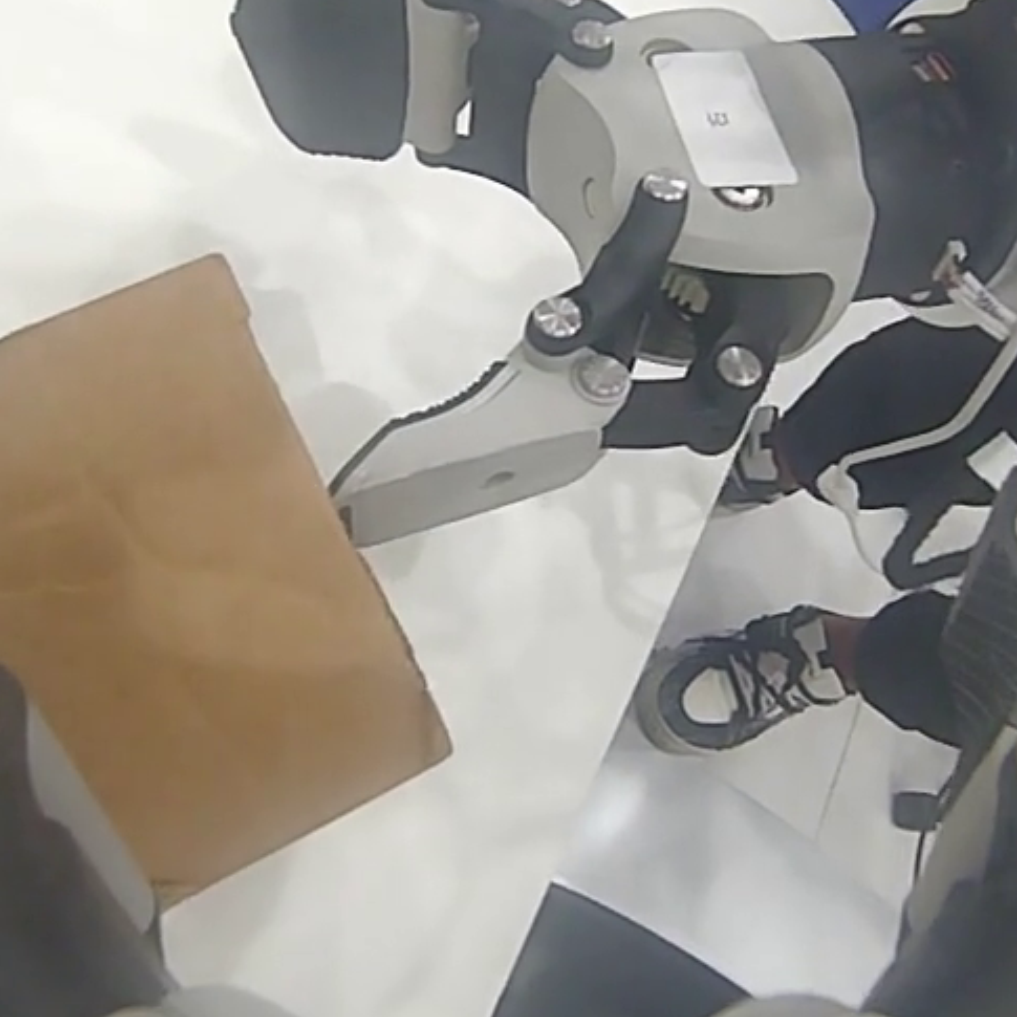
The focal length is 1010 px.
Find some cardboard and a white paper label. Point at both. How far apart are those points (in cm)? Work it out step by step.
Cardboard: pixel (105, 491), depth: about 13.4 cm
White paper label: pixel (722, 114), depth: about 19.4 cm
Gap in the image plane: about 11.8 cm
Depth gap = 19.4 - 13.4 = 6.0 cm
Total distance = sqrt(gap in the image plane^2 + depth gap^2) = sqrt(11.8^2 + 6.0^2) = 13.2 cm
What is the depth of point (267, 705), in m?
0.14
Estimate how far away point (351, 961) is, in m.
0.22
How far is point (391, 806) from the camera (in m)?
0.24
